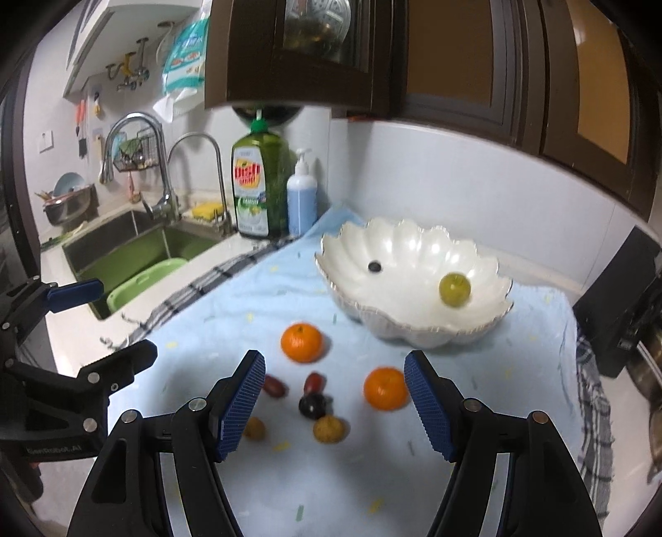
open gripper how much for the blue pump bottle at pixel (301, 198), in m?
0.057

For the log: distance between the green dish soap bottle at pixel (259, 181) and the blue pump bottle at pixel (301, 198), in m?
0.088

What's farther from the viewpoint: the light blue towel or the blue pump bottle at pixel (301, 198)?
blue pump bottle

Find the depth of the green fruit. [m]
0.326

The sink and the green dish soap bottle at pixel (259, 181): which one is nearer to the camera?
green dish soap bottle

